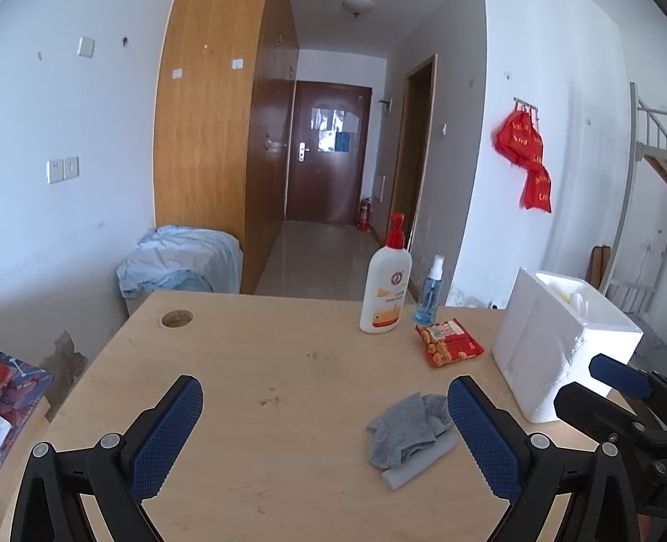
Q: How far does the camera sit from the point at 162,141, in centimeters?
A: 135.5 cm
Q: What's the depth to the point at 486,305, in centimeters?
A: 180.2 cm
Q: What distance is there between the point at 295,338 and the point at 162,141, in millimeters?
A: 1549 mm
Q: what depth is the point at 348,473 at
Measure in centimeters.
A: 24.0 cm
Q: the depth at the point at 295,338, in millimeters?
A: 446 mm
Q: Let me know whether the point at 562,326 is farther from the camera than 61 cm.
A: No
